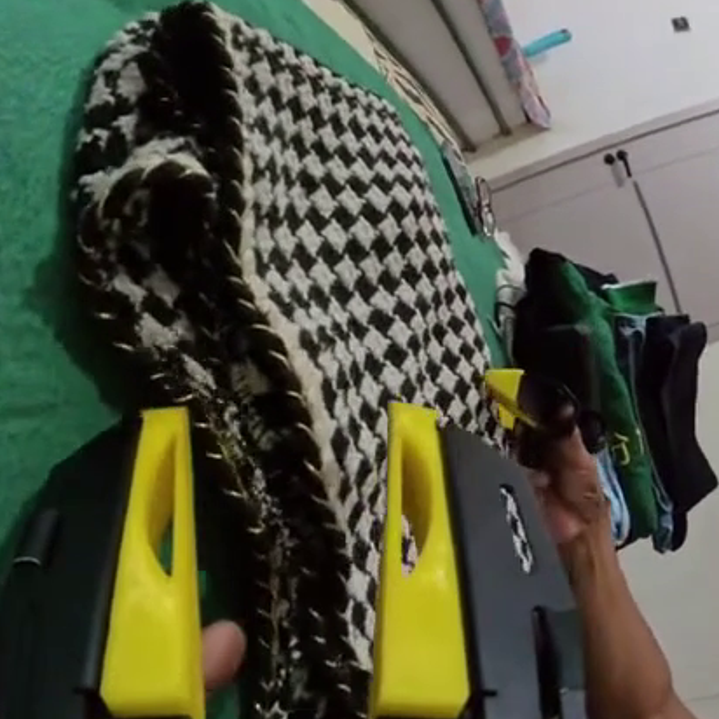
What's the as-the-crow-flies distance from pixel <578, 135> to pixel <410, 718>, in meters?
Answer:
I'd say 2.65 metres.
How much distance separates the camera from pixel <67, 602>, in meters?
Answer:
It's 0.06 metres away.
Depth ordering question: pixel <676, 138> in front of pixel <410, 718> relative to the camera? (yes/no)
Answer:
no
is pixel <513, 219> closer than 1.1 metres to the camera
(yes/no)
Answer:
no
